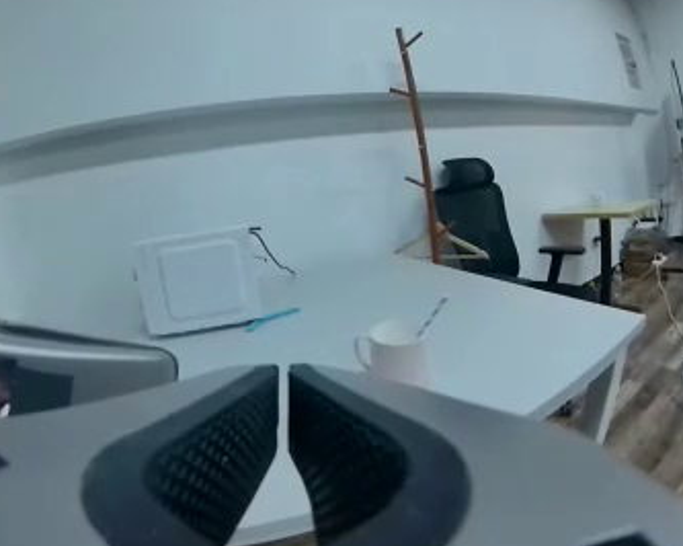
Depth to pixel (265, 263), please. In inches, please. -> 53 in.
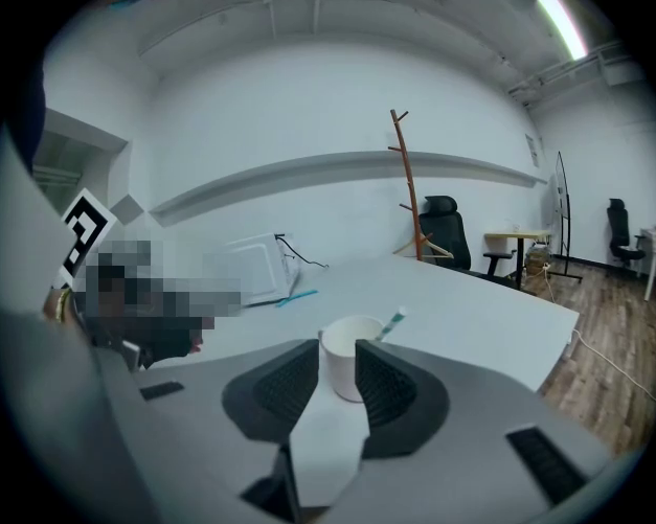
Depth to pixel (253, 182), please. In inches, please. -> 40 in.
